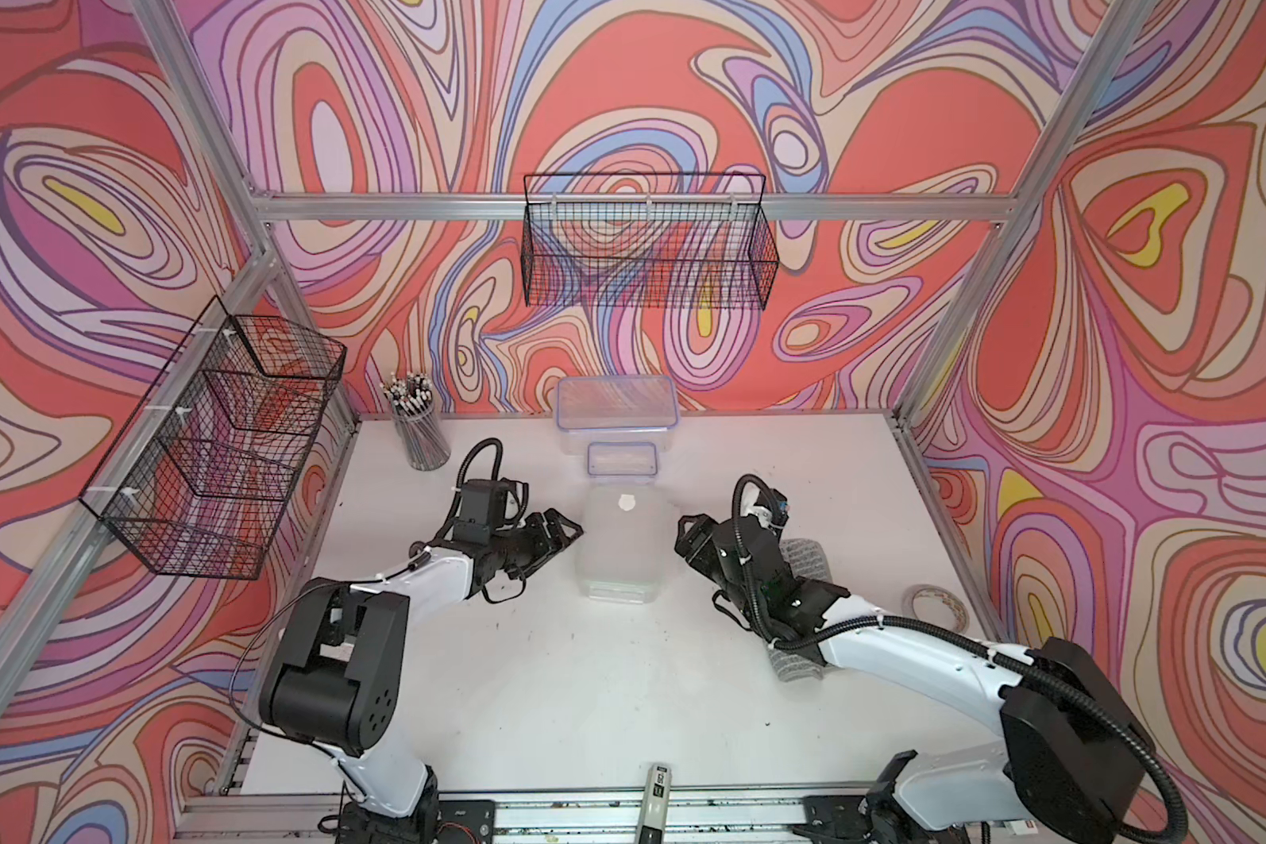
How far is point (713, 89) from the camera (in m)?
0.816
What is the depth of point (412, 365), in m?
1.164
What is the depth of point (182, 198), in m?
0.779
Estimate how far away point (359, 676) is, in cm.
47.1
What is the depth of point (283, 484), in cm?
72.1
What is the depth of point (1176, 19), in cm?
68.1
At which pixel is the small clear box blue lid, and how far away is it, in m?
(600, 458), 1.136 m
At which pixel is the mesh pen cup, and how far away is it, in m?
(426, 445), 1.092 m
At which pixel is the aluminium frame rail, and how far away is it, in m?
(521, 206), 0.878 m
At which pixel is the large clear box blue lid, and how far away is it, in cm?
(588, 410), 126.2 cm
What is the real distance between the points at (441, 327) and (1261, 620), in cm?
118.2
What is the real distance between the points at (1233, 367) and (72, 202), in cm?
123.4
